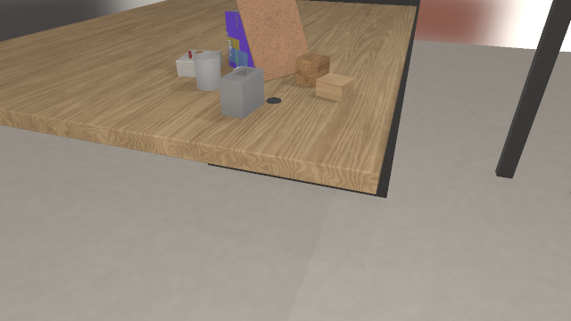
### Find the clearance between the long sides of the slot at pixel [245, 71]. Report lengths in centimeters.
1.9

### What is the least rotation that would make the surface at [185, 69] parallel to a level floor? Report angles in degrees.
90

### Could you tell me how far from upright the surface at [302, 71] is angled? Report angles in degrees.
0

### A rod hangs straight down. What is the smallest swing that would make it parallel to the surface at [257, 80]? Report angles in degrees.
0

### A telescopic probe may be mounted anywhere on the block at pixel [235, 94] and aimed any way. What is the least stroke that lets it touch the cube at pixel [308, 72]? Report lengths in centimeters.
10.5

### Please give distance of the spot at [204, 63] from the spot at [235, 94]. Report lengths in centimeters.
12.7

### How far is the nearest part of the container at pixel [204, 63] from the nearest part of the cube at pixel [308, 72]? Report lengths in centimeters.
13.1

